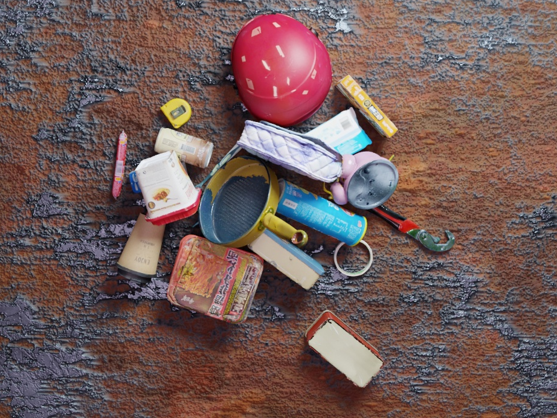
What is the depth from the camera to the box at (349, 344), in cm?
123.5
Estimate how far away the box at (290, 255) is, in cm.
120.1
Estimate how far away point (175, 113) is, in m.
1.173
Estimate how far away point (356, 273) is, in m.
1.227
